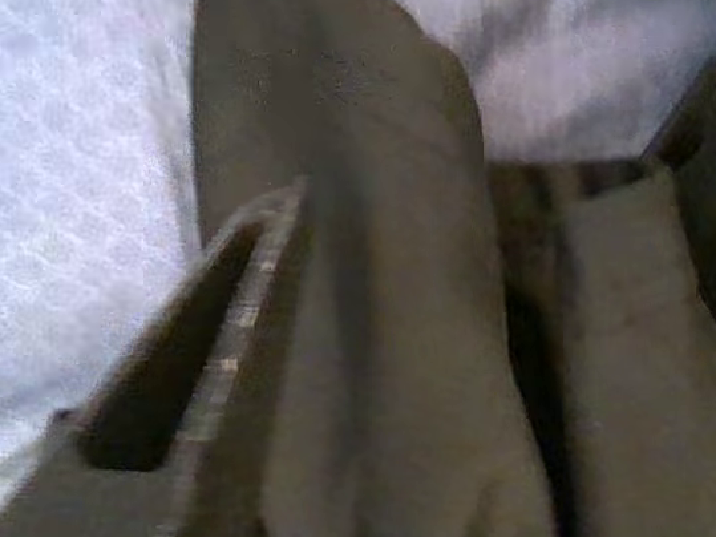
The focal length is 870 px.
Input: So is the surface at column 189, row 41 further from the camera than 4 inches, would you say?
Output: yep
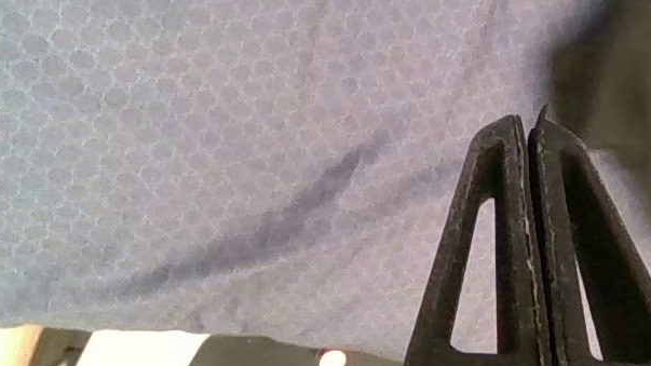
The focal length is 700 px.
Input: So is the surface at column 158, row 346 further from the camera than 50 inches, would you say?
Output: nope
